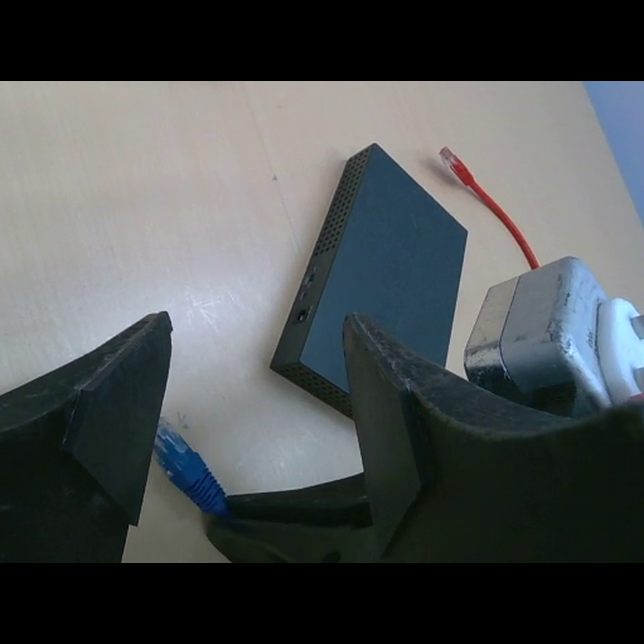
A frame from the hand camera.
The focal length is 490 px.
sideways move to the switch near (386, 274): 70 mm right
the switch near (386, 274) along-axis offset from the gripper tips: 95 mm
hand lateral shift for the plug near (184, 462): 31 mm left
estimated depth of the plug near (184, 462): 199 mm
